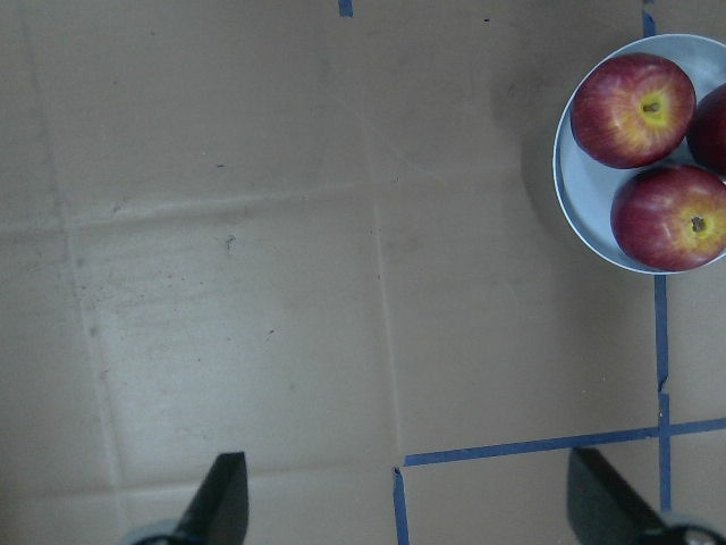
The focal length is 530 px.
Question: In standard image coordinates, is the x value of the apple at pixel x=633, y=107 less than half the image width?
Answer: no

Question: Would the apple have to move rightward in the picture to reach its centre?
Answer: no

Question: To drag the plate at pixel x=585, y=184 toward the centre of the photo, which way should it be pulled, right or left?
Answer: left

